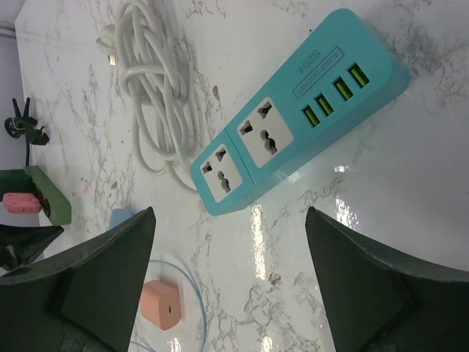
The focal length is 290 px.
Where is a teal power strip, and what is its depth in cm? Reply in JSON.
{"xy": [344, 73], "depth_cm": 14.4}
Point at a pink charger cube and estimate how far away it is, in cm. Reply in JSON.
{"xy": [160, 302], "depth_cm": 30.6}
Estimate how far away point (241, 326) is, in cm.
25.9
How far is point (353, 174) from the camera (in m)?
0.176
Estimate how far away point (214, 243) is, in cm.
27.3
